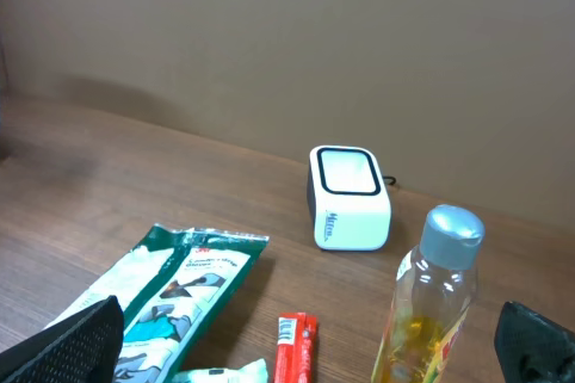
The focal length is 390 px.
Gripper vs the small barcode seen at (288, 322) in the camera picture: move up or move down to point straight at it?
down
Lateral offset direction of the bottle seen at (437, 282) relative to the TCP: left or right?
right
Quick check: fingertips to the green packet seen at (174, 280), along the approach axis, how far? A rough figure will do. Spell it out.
twenty centimetres
